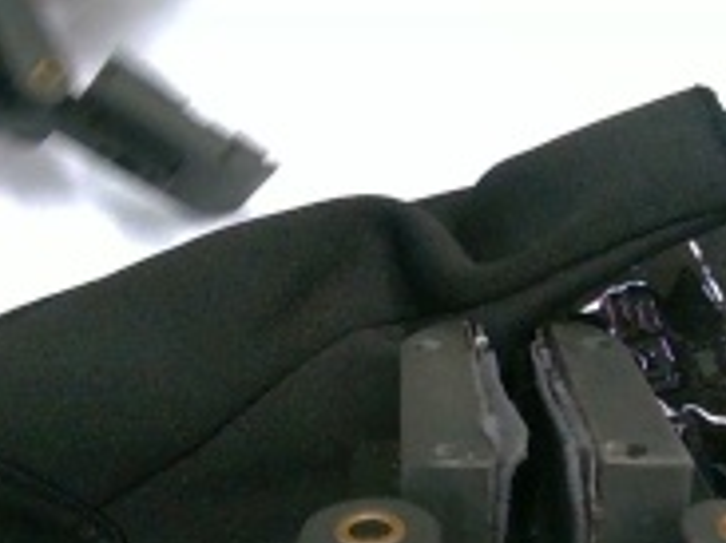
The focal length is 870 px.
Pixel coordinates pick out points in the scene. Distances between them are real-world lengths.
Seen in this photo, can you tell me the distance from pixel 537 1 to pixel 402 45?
37 mm

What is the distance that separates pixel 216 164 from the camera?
0.591ft

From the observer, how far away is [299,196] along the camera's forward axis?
0.654 feet

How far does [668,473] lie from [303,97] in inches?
6.39

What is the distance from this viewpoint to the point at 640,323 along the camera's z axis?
0.404ft

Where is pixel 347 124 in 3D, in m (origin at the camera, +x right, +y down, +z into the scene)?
(-0.003, -0.034, 0.210)

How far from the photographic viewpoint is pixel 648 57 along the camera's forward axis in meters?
0.208

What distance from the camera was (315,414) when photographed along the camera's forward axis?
125mm

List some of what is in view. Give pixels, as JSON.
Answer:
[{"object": "black glove", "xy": [386, 346]}]

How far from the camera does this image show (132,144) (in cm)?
18.0

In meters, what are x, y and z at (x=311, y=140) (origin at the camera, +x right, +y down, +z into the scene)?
(-0.012, -0.030, 0.209)

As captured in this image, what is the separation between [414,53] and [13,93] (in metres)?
0.097

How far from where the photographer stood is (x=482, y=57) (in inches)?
8.52

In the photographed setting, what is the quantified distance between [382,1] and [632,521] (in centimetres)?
18.7

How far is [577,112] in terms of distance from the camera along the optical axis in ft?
0.660
